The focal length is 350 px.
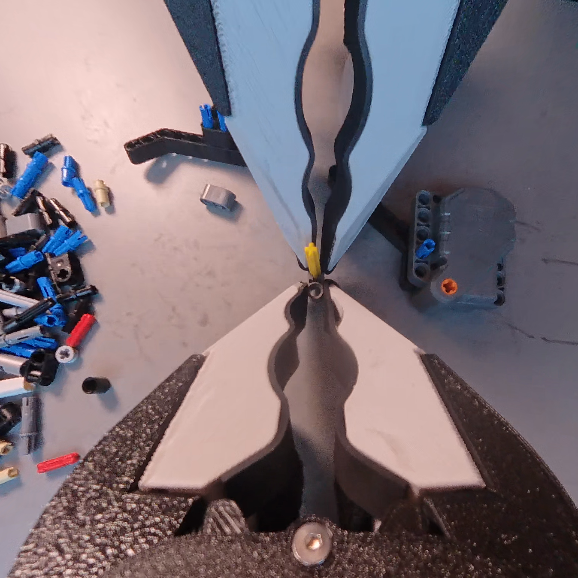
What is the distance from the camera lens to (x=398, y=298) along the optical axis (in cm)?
15.5

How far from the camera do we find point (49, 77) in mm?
208

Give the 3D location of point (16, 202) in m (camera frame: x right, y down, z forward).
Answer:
(-0.131, -0.039, 0.189)

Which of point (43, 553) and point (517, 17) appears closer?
point (43, 553)

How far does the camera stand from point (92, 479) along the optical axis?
0.065 metres

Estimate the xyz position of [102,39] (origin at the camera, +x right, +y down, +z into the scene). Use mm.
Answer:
(-96, -129, 211)

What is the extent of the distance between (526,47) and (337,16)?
3.95 inches

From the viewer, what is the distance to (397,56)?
0.099m

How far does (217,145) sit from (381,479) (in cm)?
16.5

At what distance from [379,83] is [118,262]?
0.136 m

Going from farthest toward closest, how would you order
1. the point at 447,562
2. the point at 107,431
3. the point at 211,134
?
the point at 211,134 > the point at 107,431 > the point at 447,562

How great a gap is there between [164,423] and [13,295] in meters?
0.128

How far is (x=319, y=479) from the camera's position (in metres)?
0.137

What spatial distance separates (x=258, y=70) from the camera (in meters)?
0.101

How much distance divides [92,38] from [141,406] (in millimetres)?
216

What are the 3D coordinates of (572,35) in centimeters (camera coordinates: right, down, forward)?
(15.0, -13.1, 18.3)

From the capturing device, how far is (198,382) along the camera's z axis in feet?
0.288

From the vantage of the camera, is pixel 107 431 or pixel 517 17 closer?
pixel 107 431

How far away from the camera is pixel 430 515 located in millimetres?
54

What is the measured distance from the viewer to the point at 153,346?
0.529 feet

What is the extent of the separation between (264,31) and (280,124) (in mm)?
21

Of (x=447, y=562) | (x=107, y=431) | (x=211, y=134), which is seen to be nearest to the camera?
(x=447, y=562)
